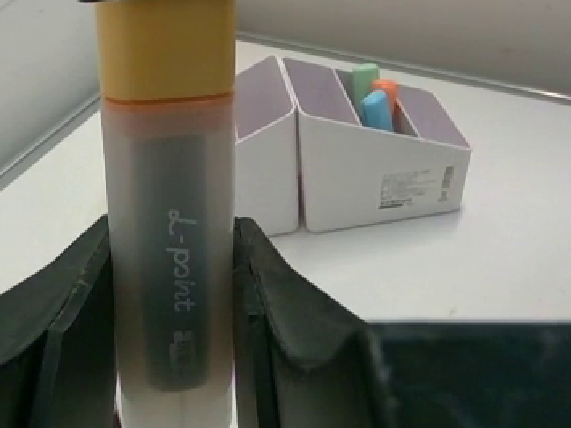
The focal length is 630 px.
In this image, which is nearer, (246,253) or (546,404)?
(546,404)

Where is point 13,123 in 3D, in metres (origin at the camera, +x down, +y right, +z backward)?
(-0.108, -0.324, -0.711)

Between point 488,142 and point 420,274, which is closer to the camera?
point 420,274

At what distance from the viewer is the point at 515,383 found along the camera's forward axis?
35 millimetres

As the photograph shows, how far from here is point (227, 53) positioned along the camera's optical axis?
101 mm

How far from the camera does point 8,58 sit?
676 mm

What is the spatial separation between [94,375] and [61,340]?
1.06 inches

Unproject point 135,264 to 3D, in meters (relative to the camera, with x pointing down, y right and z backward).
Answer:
(0.009, -0.028, -0.115)

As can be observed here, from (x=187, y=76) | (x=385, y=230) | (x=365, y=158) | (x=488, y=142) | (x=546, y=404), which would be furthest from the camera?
(x=488, y=142)

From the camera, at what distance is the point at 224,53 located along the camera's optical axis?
0.101 m

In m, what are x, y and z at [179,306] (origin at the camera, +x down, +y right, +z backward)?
(0.017, -0.020, -0.118)

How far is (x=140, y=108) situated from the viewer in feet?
0.328

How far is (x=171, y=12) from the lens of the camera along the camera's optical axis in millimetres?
94

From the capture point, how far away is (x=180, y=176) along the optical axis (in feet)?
0.352

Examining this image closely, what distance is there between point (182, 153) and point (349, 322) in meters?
0.040

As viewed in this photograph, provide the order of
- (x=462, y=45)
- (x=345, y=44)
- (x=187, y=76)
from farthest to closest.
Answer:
1. (x=345, y=44)
2. (x=462, y=45)
3. (x=187, y=76)

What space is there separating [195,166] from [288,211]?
1.465 ft

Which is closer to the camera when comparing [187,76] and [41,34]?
[187,76]

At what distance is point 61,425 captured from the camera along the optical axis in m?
0.079

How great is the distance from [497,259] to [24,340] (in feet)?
1.687

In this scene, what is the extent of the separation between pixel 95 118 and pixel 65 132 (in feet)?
0.133

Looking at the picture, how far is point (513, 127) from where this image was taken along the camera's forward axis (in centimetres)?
67.2

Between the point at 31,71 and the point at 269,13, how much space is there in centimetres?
35.6
